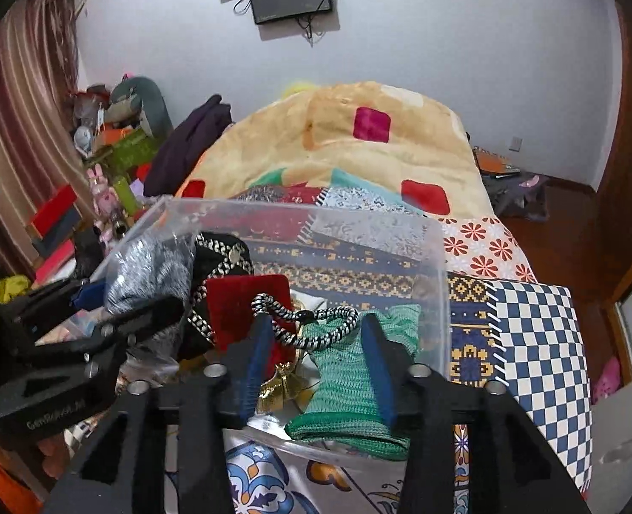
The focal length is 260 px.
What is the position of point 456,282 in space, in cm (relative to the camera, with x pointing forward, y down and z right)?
(21.6, 2.3, 12.8)

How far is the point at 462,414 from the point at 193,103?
1.811 metres

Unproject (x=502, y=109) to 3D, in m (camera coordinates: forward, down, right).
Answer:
(1.018, -0.826, 1.046)

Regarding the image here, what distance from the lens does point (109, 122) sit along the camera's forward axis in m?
1.146

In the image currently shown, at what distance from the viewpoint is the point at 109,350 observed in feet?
0.269

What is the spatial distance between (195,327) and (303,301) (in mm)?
99

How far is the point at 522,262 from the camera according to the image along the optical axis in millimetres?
296

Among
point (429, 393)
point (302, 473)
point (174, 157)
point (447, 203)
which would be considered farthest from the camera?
point (174, 157)

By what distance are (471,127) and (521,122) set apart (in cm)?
35.1

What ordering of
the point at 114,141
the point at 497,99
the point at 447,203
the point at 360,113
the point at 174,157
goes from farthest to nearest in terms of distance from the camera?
the point at 114,141 → the point at 497,99 → the point at 174,157 → the point at 360,113 → the point at 447,203

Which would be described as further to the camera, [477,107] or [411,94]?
[477,107]

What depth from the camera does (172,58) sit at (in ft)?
3.531

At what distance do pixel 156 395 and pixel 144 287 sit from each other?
0.080m

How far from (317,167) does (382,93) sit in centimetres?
31.5

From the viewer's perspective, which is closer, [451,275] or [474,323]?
[474,323]

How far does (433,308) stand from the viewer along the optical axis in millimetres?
136

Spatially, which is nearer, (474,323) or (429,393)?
(429,393)

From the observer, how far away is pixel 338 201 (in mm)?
361

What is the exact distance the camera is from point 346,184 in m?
0.400

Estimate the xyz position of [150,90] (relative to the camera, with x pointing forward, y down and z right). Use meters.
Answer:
(1.160, -1.043, -1.037)

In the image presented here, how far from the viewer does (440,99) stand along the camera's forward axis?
43.48 inches

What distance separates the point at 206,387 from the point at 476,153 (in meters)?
1.471

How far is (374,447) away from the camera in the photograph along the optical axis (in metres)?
0.084
